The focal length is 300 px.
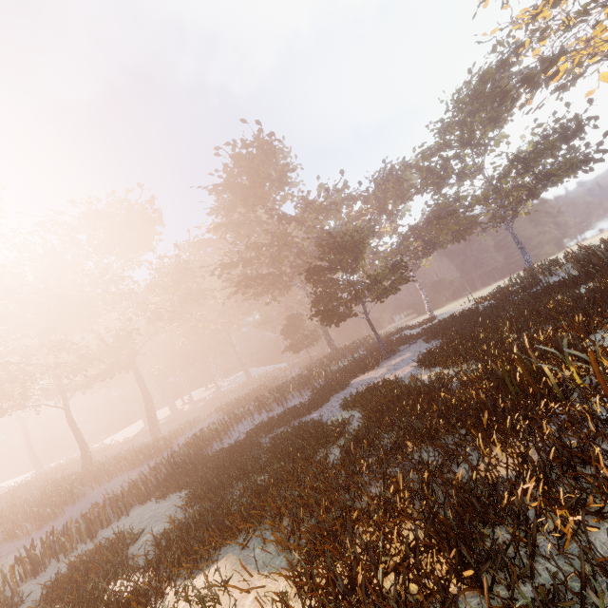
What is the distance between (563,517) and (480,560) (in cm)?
105

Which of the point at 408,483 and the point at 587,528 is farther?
the point at 408,483

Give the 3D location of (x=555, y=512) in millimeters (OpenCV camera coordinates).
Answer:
(2714, 2252, 3283)

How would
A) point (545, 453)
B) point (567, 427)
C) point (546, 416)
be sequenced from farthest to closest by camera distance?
point (546, 416) → point (567, 427) → point (545, 453)

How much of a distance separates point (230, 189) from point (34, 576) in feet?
106

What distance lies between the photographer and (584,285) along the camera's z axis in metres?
13.1

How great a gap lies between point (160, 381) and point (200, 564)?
68.0 metres

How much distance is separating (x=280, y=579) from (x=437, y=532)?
2609 millimetres

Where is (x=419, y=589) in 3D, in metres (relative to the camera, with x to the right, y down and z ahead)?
(1.29, 3.18, 3.39)

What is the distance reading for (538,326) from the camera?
10023 mm

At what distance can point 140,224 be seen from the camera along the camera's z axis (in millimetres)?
46312

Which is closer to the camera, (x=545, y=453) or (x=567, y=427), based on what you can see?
(x=545, y=453)

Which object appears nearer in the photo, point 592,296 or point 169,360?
point 592,296

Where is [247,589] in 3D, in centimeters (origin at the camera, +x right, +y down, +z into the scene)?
(-84, 426, 454)

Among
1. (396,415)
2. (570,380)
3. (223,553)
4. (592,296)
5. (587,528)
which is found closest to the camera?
(587,528)

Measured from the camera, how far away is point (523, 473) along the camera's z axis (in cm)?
407

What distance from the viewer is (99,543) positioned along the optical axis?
10.2 m

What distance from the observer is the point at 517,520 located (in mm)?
3504

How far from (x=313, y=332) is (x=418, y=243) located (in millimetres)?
19351

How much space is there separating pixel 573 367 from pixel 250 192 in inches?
1284

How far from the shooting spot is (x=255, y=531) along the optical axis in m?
5.96

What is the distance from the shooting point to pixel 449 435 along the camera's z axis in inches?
247

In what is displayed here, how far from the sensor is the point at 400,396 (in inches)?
368
